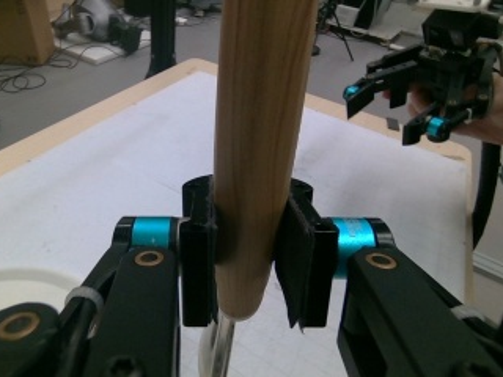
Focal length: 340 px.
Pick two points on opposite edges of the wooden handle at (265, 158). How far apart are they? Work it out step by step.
Actual size ~ 1.9 cm
Endpoints: (215, 154), (293, 161)
Size in the image = sqrt((293 - 215)**2 + (161 - 154)**2) = 78 px
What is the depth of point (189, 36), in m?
2.838
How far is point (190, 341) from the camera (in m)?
0.280
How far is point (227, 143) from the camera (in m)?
0.079
